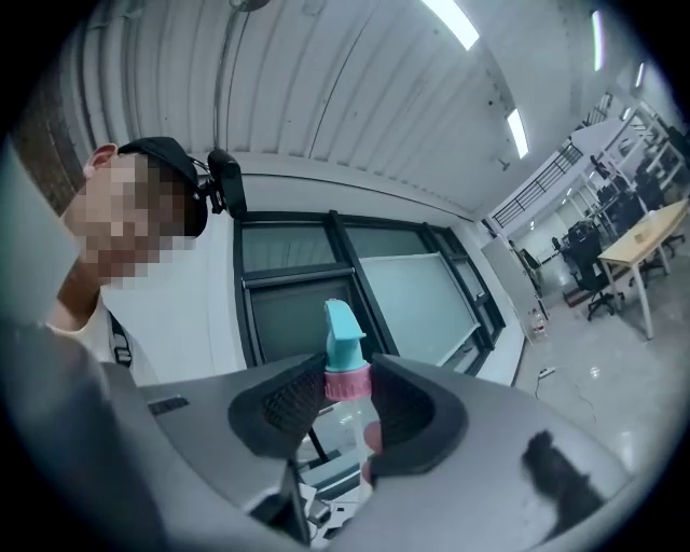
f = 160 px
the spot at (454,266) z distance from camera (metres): 2.20
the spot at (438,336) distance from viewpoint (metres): 1.53
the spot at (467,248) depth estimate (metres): 2.72
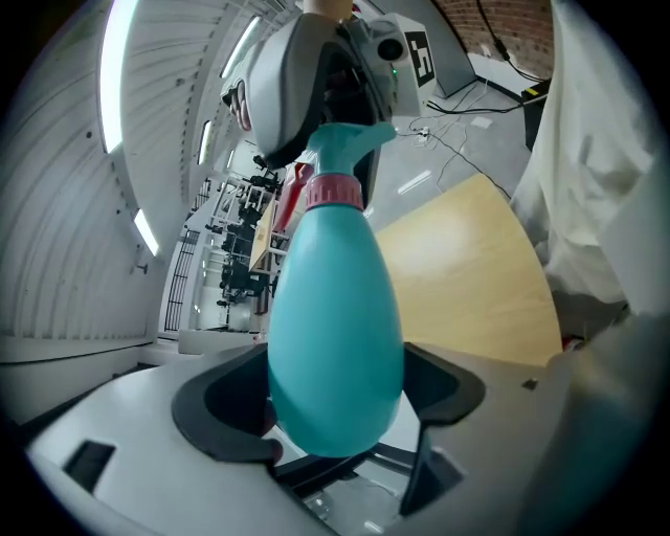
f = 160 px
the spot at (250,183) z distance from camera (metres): 4.24
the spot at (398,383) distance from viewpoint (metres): 0.06
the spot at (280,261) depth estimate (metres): 3.53
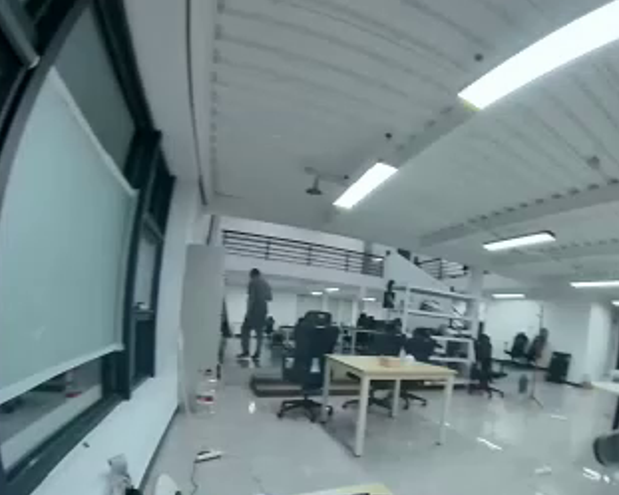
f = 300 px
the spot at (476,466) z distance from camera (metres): 1.75
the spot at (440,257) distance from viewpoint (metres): 5.05
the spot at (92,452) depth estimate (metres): 1.19
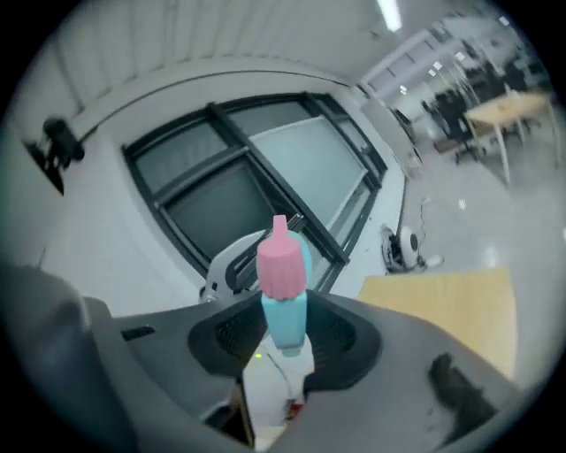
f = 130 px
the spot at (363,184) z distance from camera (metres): 2.14
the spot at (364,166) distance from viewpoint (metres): 2.00
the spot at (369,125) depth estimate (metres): 2.06
